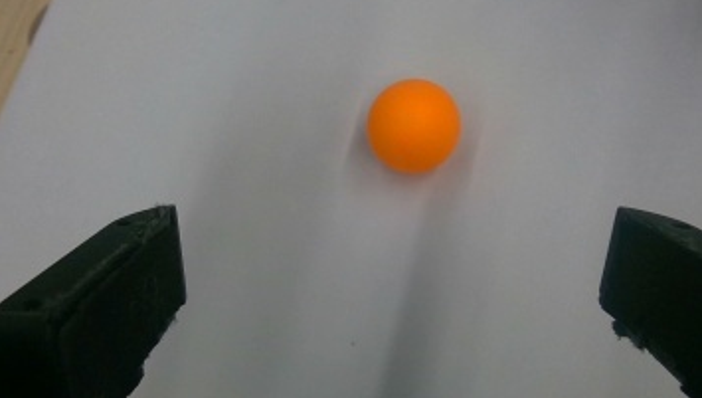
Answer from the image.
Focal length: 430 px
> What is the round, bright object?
An orange ball
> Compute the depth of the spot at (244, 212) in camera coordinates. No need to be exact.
22 centimetres
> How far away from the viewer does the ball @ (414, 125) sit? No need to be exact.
17 centimetres
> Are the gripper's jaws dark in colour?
Yes, they are dark
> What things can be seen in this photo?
There is an orange ball on a white surface, two dark gripper jaws, and a bit of wood in a corner.
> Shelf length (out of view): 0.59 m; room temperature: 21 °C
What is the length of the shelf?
The shelf is 0.59 m long.
